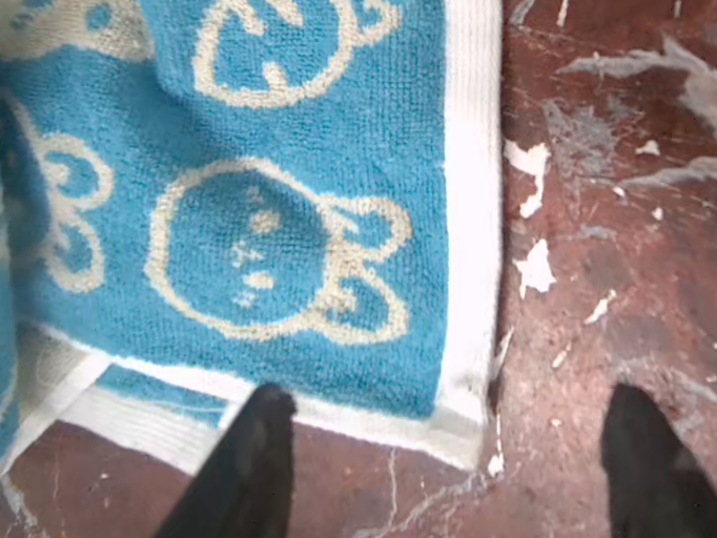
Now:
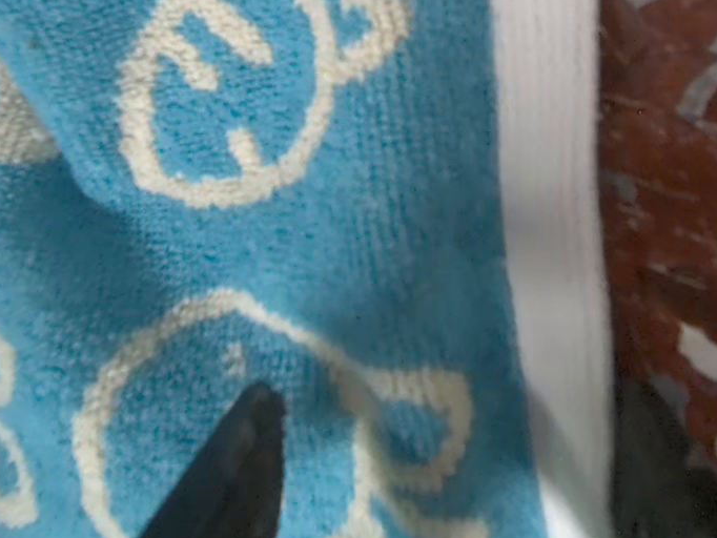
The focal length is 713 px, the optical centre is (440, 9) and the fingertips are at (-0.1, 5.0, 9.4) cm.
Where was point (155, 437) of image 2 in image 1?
[200, 230]
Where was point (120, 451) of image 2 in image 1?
[178, 235]
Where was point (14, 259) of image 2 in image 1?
[115, 114]
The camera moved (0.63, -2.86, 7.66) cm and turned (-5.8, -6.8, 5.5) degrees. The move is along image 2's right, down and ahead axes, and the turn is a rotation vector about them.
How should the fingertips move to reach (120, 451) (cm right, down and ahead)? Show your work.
Match in image 1: (178, 235)
Lens distortion: small
With the camera's turn undone = (178, 235) rotated by (5.8, 6.8, -5.5) degrees = (294, 170)
Parallax in y = 170 - 451 = -281 px
Pixels from centre = 170 - 9 = 161 px
Depth = (focal length * move down - pixels from centre * move ahead) / parallax = (713 * (-2.86) - 161 * 7.66) / (-281) = (-2039.18 - 1233.26) / (-281) = -3272.44 / (-281) = 11.6 cm
Right of the camera ≈ -5.2 cm
Down from the camera ≈ 6.7 cm
Offset = (right, down, depth) - fingertips = (-5.2, 6.7, 11.6) - (-0.1, 5.0, 9.4) = (-5.1, 1.7, 2.2) cm
Between the fingers? no
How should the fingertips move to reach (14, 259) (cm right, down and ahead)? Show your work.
Match in image 1: (115, 114)
Lens distortion: small
With the camera's turn undone = (115, 114) rotated by (5.8, 6.8, -5.5) degrees = (223, 63)
Parallax in x = 223 - 14 = 209 px
Pixels from centre = 223 - 440 = -217 px
Depth = (focal length * move right - pixels from centre * move ahead) / parallax = (713 * 0.63 - (-217) * 7.66) / 209 = (449.19 - (-1662.22)) / 209 = 2111.41 / 209 = 10.1 cm
Right of the camera ≈ -6.0 cm
Down from the camera ≈ 3.3 cm
Offset = (right, down, depth) - fingertips = (-6.0, 3.3, 10.1) - (-0.1, 5.0, 9.4) = (-5.9, -1.7, 0.7) cm
Between the fingers? no
